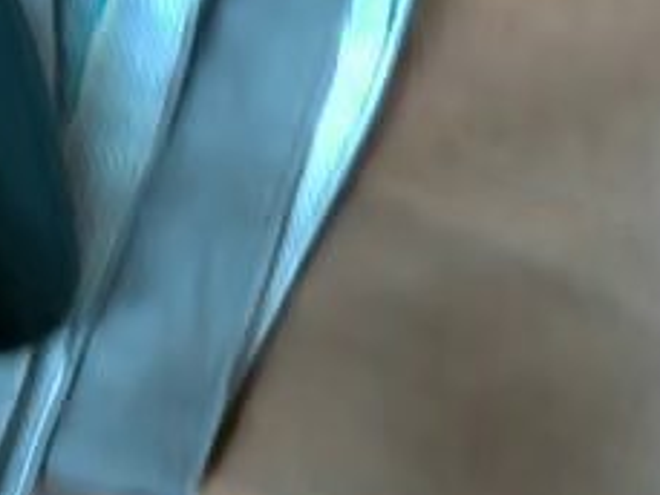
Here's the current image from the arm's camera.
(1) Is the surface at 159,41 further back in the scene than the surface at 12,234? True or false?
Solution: True
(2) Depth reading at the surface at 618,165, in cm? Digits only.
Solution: 24.2
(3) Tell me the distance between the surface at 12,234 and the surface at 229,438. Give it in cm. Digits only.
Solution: 9.9
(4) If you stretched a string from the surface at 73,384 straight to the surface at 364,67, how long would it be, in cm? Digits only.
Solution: 10.5
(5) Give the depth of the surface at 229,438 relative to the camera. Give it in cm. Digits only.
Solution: 26.9
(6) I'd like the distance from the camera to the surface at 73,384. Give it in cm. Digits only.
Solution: 24.2
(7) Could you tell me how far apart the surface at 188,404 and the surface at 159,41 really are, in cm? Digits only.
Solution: 8.9
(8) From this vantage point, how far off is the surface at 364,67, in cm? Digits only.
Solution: 23.8
